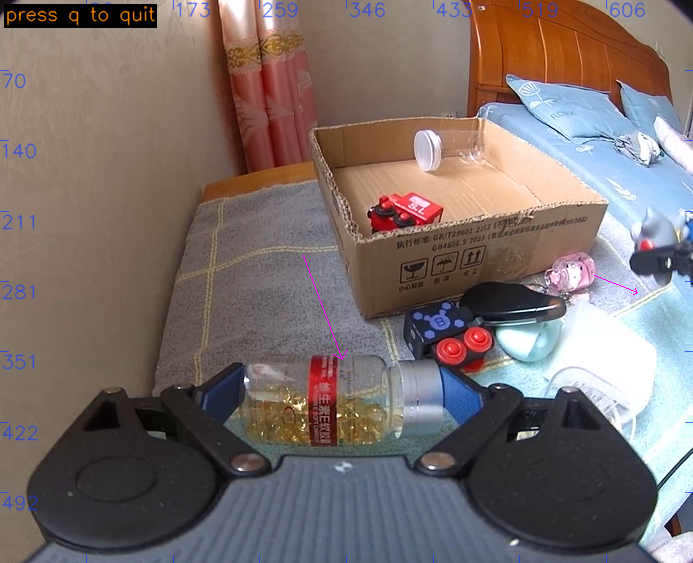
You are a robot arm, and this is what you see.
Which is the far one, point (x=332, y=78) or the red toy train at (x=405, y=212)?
Point (x=332, y=78) is deeper.
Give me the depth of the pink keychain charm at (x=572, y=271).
That's 23.3 centimetres.
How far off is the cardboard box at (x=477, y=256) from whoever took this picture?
Roughly 22.2 centimetres from the viewpoint.
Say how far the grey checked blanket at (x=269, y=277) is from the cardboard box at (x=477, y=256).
Straight line: 17.5 centimetres.
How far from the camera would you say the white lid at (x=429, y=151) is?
Somewhere near 36.5 centimetres.
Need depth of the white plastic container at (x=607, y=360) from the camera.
Somewhere near 15.6 centimetres.
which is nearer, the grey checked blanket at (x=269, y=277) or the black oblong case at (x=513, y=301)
Pretty sure it's the black oblong case.
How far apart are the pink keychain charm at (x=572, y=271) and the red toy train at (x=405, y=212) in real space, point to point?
Around 16.1 centimetres.
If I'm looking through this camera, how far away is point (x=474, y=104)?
About 112.6 centimetres.
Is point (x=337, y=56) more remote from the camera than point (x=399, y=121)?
yes
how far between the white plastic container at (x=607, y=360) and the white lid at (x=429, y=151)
About 31.0 centimetres, straight-line.
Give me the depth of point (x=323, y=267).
It's roughly 28.7 centimetres from the lens.
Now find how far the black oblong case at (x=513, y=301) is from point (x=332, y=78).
Somewhere around 129.0 centimetres.
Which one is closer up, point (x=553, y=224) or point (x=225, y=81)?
That's point (x=553, y=224).
